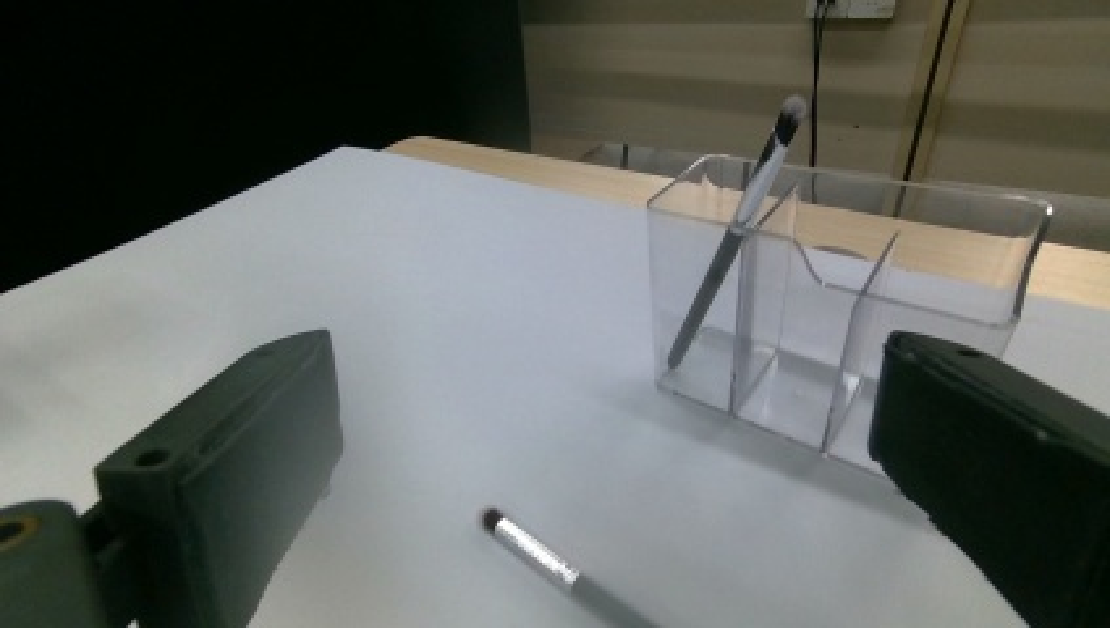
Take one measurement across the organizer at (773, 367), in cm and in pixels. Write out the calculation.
Real size ≈ 12.6 cm
Edge pixels: (652, 295), (1005, 340)
Apparent size = √((1005 - 652)² + (340 - 295)²) = 356 px
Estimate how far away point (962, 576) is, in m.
0.195
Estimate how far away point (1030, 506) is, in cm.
6.2
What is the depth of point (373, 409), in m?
0.302
